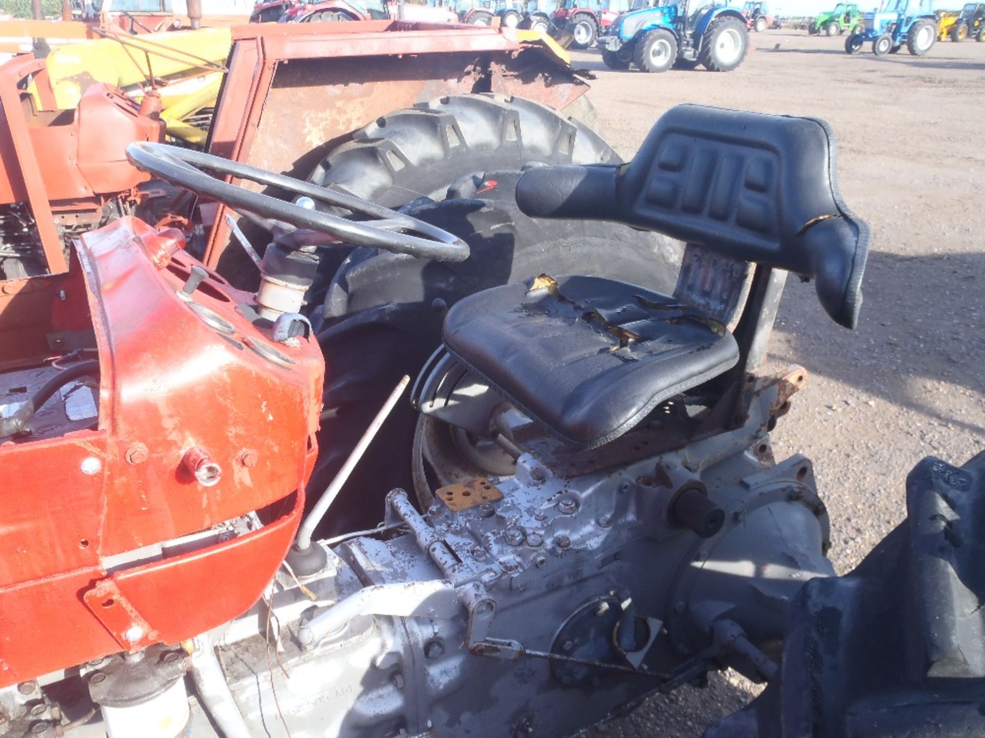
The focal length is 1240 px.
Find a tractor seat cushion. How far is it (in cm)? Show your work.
Position in the image: (586, 350)
Edge pixels: (444, 339), (736, 362)
Apparent span = sqrt((736 - 444)^2 + (362 - 339)^2) = 293 px
True span ≈ 45.5 cm
Distance = focal length * true span / apparent span = 1240 * 45.5 / 293 = 192.6 cm
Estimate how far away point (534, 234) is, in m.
2.261
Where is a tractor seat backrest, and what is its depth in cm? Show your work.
Position in the image: (726, 197)
Edge pixels: (525, 173), (868, 226)
Apparent span = sqrt((868 - 525)^2 + (226 - 173)^2) = 347 px
True span ≈ 55.6 cm
Distance = focal length * true span / apparent span = 1240 * 55.6 / 347 = 198.7 cm
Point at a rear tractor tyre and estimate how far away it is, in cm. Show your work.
Position in the image: (416, 292)
Edge pixels: (309, 487), (543, 106)
Apparent span = sqrt((543 - 309)^2 + (487 - 106)^2) = 447 px
True span ≈ 80.9 cm
Distance = focal length * true span / apparent span = 1240 * 80.9 / 447 = 224.4 cm
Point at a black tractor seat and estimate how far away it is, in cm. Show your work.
Position in the image: (684, 332)
Edge pixels: (497, 389), (834, 156)
Apparent span = sqrt((834 - 497)^2 + (389 - 156)^2) = 410 px
True span ≈ 65.4 cm
Distance = focal length * true span / apparent span = 1240 * 65.4 / 410 = 197.8 cm
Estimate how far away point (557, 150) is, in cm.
278.1
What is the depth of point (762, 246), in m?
1.942
